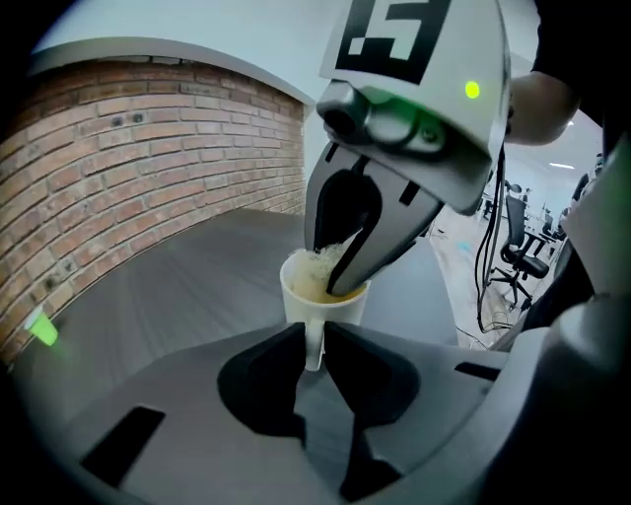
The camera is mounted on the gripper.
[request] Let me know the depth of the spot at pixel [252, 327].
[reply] ~184 millimetres.
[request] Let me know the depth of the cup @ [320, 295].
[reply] ~131 millimetres.
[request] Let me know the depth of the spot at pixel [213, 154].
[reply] ~532 millimetres.
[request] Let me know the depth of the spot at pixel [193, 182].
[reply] ~498 millimetres.
